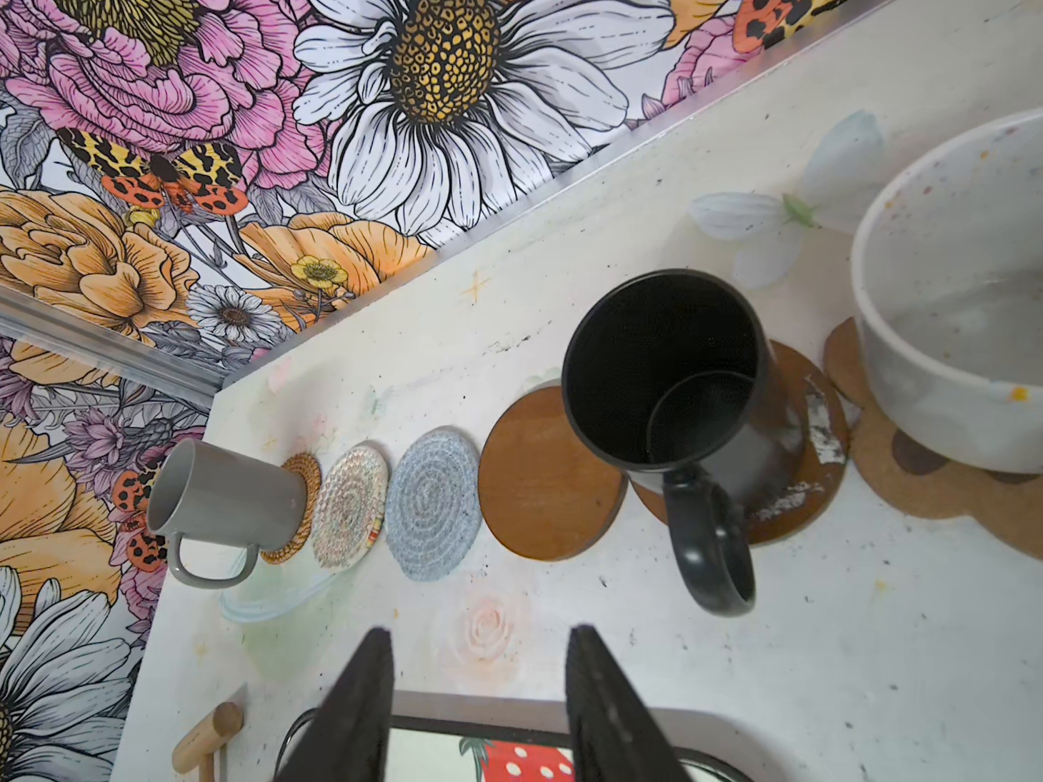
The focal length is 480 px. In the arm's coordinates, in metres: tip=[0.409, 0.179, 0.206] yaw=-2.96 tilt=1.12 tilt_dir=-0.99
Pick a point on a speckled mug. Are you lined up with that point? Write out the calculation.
Speckled mug: at (1008, 281)
Spot straight below the gripper: (730, 657)
Error right in the image ≈ 0.143 m
Error up in the image ≈ 0.124 m
Image right, in the arm's axes = (cos(yaw), sin(yaw)) = (cos(-2.96), sin(-2.96)) = (-0.984, -0.181)
Image up, in the arm's axes = (-sin(yaw), cos(yaw)) = (0.181, -0.984)
Move = error right × image right + error up × image up = 0.143 × (-0.984, -0.181) + 0.124 × (0.181, -0.984) = (-0.118, -0.148) m
Goal = tip + move = (0.409, 0.179) + (-0.118, -0.148) = (0.291, 0.031) m
Distance to move = √((-0.118)² + (-0.148)²) = 0.189 m
Lined up (within 0.02 m)? 0.189 ≥ 0.02, so no
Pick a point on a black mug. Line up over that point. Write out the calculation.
Black mug: at (660, 370)
Spot straight below the gripper: (730, 657)
Error right in the image ≈ 0.006 m, after correcting for the viewing angle (in raw pixels, the point is left of the landing spot)
Error up in the image ≈ 0.127 m
Image right, in the arm's axes = (cos(yaw), sin(yaw)) = (cos(-2.96), sin(-2.96)) = (-0.984, -0.181)
Image up, in the arm's axes = (-sin(yaw), cos(yaw)) = (0.181, -0.984)
Move = error right × image right + error up × image up = 0.006 × (-0.984, -0.181) + 0.127 × (0.181, -0.984) = (0.017, -0.126) m
Goal = tip + move = (0.409, 0.179) + (0.017, -0.126) = (0.426, 0.053) m
Distance to move = √(0.017² + (-0.126)²) = 0.127 m
Lined up before moving (within 0.02 m)? 0.127 ≥ 0.02, so no
